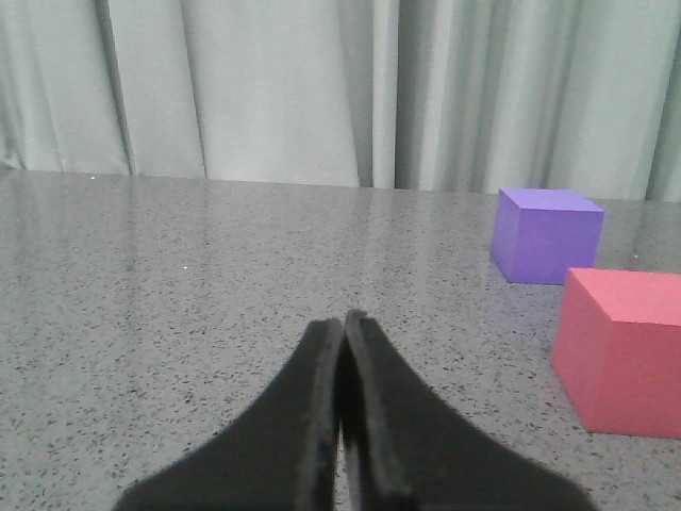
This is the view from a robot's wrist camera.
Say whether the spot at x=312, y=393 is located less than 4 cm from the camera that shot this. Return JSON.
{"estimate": false}
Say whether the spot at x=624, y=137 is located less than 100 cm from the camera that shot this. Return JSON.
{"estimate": true}
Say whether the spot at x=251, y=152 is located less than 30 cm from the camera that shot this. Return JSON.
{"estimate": false}
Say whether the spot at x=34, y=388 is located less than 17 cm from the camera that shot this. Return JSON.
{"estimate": false}
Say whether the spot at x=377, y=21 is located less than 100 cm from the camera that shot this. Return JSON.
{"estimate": true}
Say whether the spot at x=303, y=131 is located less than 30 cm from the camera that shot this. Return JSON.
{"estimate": false}
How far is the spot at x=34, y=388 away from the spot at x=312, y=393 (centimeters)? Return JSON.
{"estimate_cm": 24.1}
